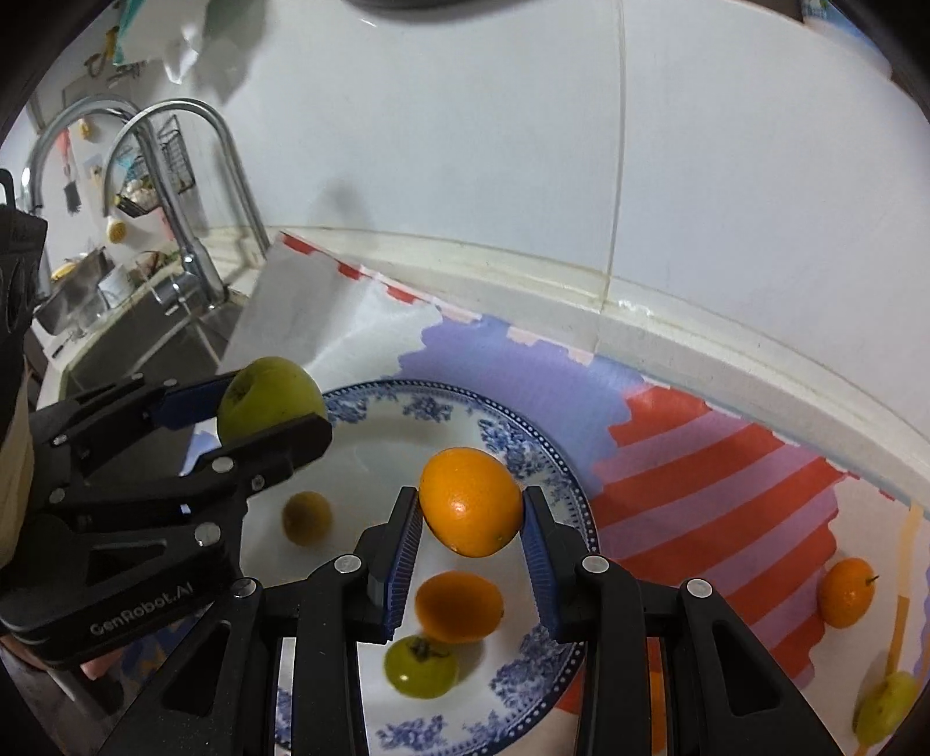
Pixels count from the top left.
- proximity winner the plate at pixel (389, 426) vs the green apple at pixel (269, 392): the green apple
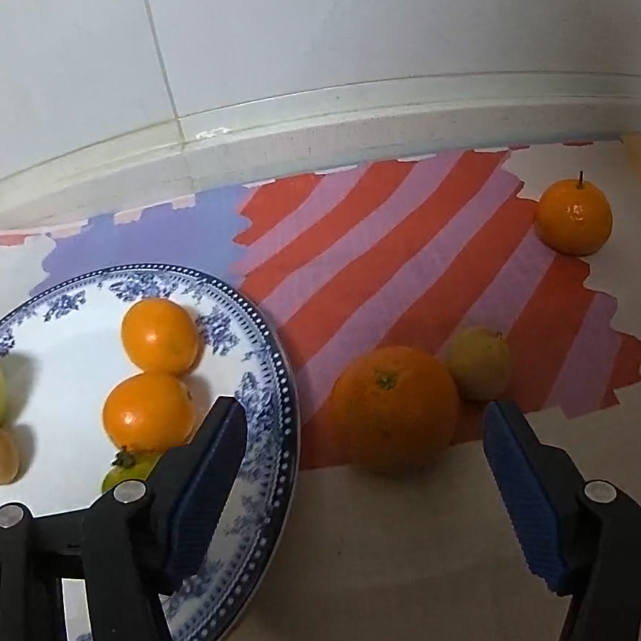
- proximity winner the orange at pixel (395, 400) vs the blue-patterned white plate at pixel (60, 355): the orange
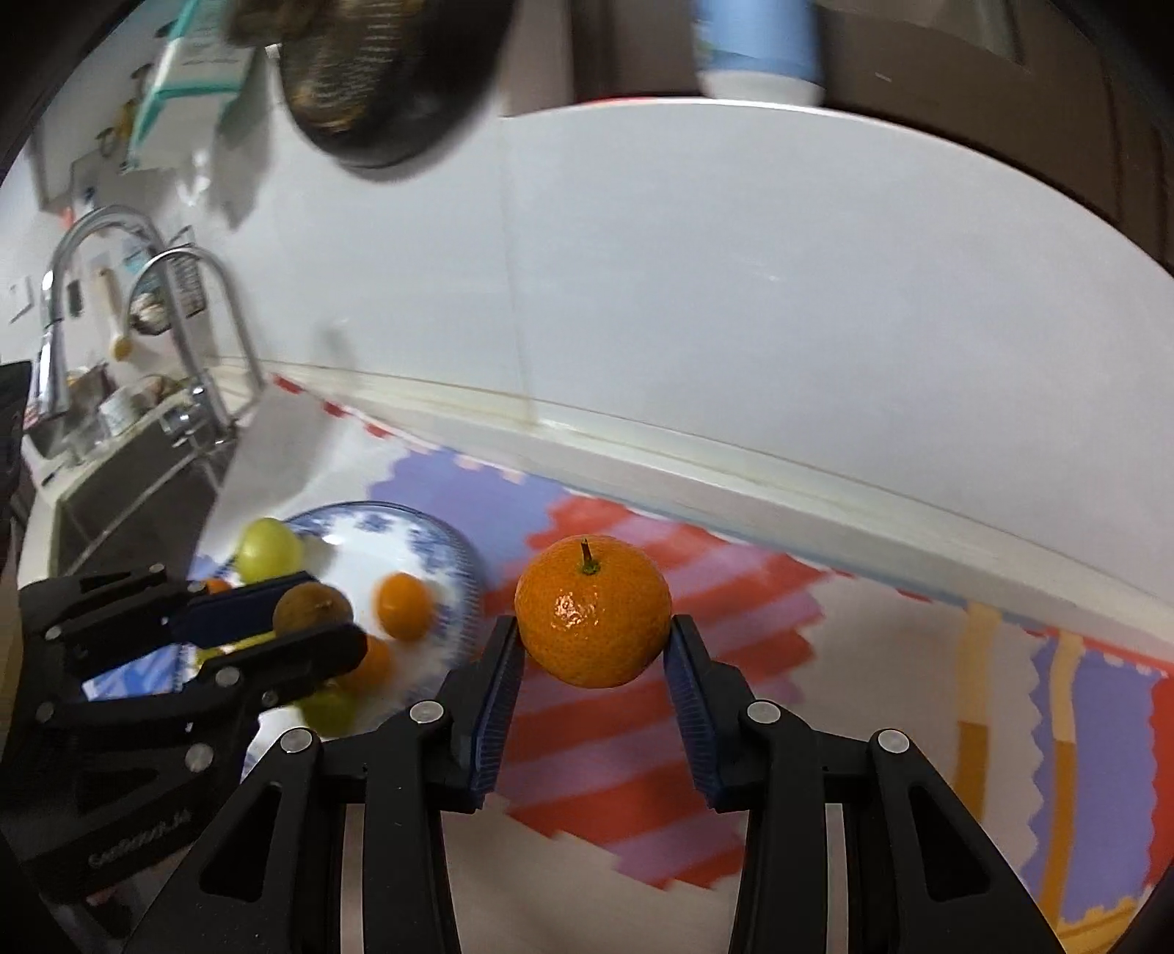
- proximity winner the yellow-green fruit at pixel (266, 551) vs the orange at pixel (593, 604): the orange
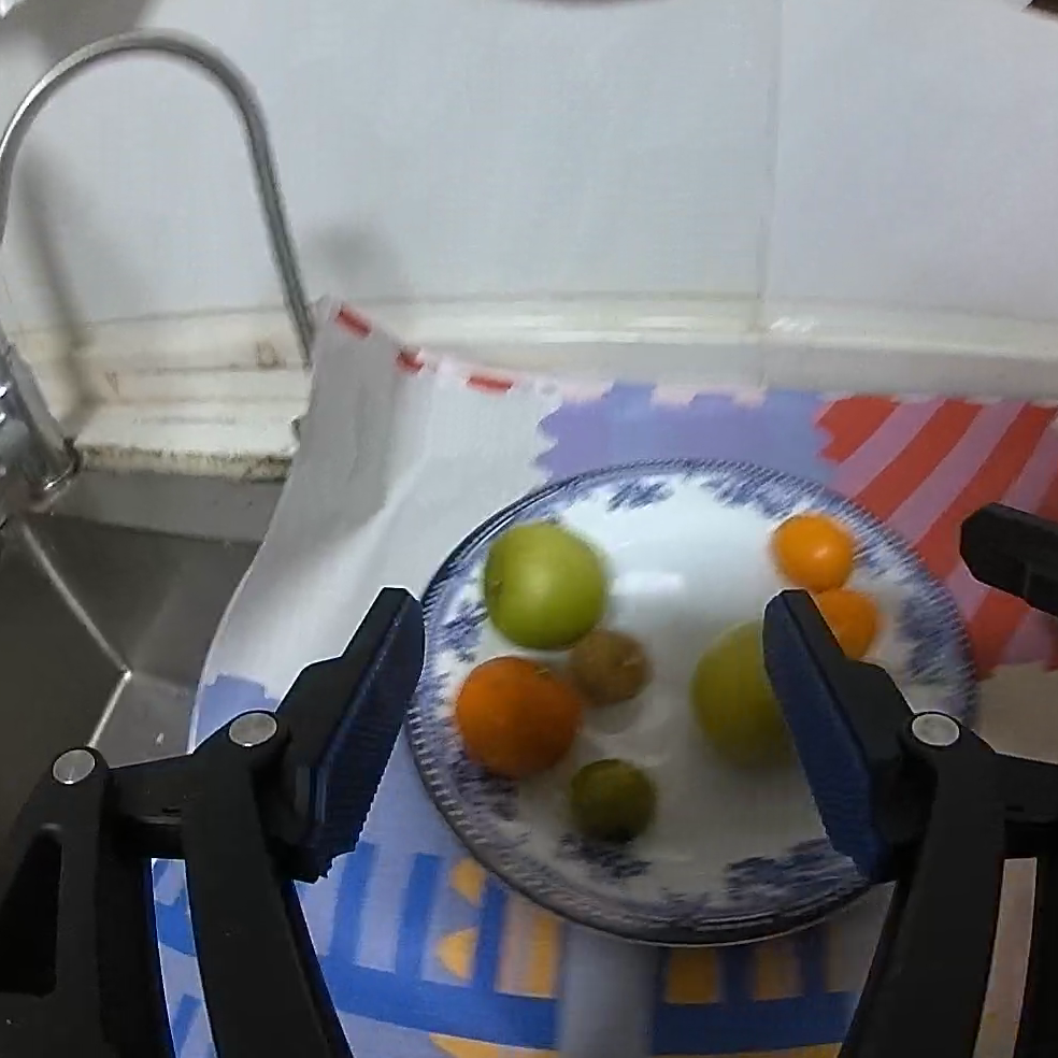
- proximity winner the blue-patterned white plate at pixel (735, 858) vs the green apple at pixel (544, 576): the blue-patterned white plate
